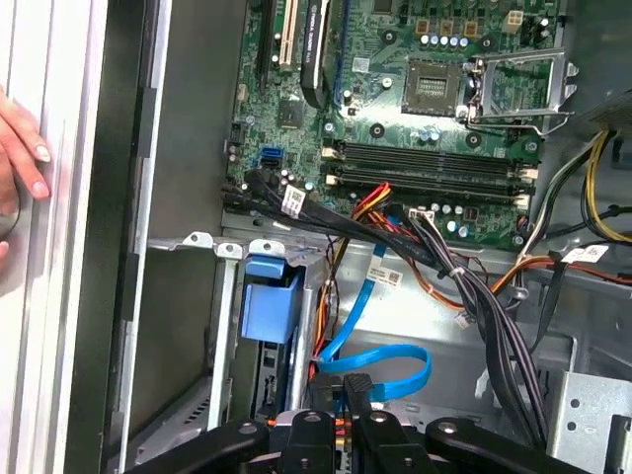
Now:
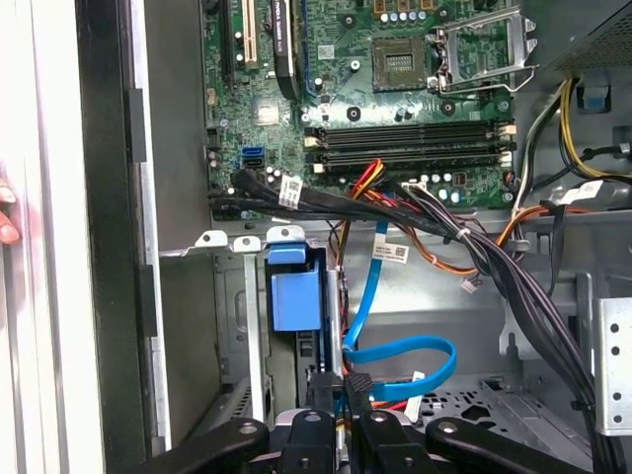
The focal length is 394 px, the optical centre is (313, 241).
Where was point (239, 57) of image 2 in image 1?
[274, 58]
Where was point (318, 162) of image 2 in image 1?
[332, 173]
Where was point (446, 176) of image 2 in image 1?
[458, 209]
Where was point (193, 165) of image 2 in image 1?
[211, 156]
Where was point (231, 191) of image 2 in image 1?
[244, 187]
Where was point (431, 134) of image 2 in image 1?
[450, 164]
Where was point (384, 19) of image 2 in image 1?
[424, 40]
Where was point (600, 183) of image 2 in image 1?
[606, 249]
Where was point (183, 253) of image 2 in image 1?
[171, 247]
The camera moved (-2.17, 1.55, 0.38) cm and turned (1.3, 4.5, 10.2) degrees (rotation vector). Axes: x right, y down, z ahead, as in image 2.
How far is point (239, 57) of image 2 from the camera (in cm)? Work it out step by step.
Match in image 1: (274, 58)
Lens distortion: small
Without the rotation = (274, 58) rotated by (-1.3, -4.5, -10.2) degrees = (212, 79)
Parallax in x = 212 - 239 = -27 px
Pixels from centre = 212 - 313 = -101 px
Depth = (focal length * move right - pixels from centre * move ahead) / parallax = (394 * (-2.17) - (-101) * 0.38) / (-27) = (-854.98 - (-38.38)) / (-27) = -816.6 / (-27) = 30.2 cm
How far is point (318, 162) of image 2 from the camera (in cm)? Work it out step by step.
Match in image 1: (332, 173)
Lens distortion: small
Without the rotation = (332, 173) rotated by (-1.3, -4.5, -10.2) degrees = (290, 183)
Parallax in x = 290 - 318 = -28 px
Pixels from centre = 290 - 313 = -23 px
Depth = (focal length * move right - pixels from centre * move ahead) / parallax = (394 * (-2.17) - (-23) * 0.38) / (-28) = (-854.98 - (-8.74)) / (-28) = -846.24 / (-28) = 30.2 cm
